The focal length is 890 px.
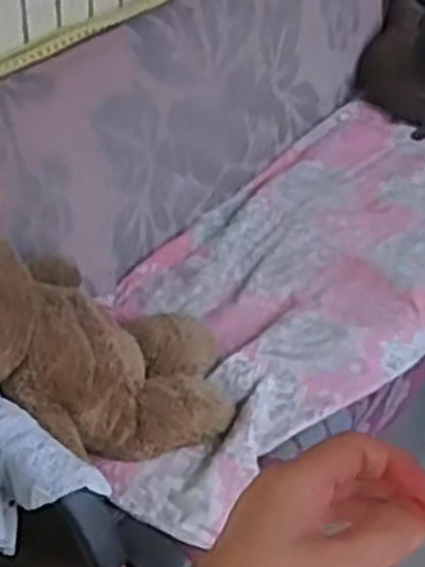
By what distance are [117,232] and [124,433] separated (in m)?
0.45

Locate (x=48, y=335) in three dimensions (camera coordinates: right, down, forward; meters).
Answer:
(-0.250, 0.080, 1.332)

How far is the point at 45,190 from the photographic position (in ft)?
5.00

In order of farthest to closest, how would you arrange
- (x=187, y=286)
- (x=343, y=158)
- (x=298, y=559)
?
(x=343, y=158) > (x=187, y=286) > (x=298, y=559)

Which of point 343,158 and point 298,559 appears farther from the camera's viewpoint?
point 343,158

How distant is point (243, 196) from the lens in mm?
1920

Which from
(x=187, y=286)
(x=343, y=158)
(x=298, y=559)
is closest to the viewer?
(x=298, y=559)

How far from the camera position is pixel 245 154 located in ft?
6.34

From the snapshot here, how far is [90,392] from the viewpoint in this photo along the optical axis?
53.46 inches

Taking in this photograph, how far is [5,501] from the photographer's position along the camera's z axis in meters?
1.37

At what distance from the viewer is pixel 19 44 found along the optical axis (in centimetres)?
153.6

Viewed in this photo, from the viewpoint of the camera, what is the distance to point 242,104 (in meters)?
1.90

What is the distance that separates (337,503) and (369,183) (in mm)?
1654

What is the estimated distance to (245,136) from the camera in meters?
1.92

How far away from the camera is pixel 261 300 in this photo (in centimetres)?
174.3

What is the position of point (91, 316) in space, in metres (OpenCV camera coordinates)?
(-0.199, 0.055, 1.450)

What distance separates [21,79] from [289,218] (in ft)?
2.22

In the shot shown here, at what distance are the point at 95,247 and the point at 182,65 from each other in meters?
0.39

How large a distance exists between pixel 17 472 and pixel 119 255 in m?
0.59

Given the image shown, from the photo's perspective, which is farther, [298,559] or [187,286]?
[187,286]

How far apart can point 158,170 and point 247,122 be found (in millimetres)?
273

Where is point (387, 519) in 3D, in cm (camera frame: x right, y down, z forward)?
(7.0, 9.5, 36.2)

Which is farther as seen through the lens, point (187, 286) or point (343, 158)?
point (343, 158)
